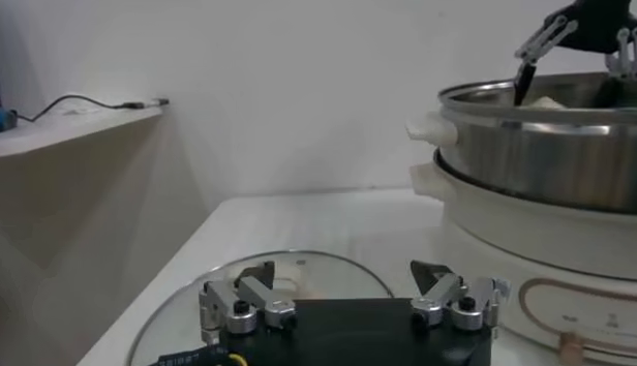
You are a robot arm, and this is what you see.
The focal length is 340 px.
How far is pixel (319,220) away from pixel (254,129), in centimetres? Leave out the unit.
23.8
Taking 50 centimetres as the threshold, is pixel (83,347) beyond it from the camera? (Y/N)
Y
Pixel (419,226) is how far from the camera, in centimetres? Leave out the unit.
54.8
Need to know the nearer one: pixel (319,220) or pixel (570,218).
pixel (570,218)
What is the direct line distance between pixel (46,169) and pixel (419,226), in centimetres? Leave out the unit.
80.4
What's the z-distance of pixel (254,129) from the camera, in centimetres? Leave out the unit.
69.7
